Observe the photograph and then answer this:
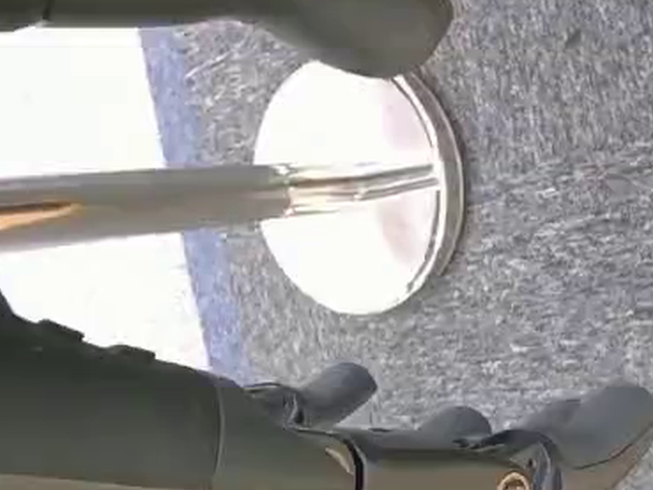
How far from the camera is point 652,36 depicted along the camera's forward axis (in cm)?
65.5

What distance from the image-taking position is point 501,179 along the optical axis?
800mm

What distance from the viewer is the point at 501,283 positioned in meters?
0.824

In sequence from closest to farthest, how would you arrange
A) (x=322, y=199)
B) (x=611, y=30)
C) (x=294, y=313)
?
(x=611, y=30) → (x=322, y=199) → (x=294, y=313)

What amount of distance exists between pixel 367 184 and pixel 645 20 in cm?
37.0

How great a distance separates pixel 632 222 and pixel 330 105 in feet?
1.269

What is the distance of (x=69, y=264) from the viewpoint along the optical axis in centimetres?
115.0

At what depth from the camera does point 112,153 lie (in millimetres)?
1213

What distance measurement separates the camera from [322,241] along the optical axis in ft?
3.215

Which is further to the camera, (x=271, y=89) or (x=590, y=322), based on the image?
(x=271, y=89)

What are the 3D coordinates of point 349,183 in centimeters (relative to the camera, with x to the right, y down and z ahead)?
(3.0, -7.3, 89.9)

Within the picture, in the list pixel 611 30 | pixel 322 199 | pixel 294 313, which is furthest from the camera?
pixel 294 313

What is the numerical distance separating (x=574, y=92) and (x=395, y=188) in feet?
0.813

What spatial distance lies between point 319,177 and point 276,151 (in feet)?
0.431

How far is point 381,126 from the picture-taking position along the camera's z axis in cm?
87.8

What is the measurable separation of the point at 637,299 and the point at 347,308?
0.372 m

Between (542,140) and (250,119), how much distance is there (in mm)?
452

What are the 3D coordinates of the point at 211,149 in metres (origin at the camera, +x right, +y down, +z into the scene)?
(-0.159, -0.139, 1.141)

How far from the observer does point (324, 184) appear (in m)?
0.876

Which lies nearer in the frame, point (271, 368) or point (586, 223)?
point (586, 223)

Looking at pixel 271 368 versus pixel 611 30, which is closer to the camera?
pixel 611 30

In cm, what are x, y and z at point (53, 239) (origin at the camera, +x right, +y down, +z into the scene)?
(-22.4, -0.5, 68.7)

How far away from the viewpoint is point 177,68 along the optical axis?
116.4 cm
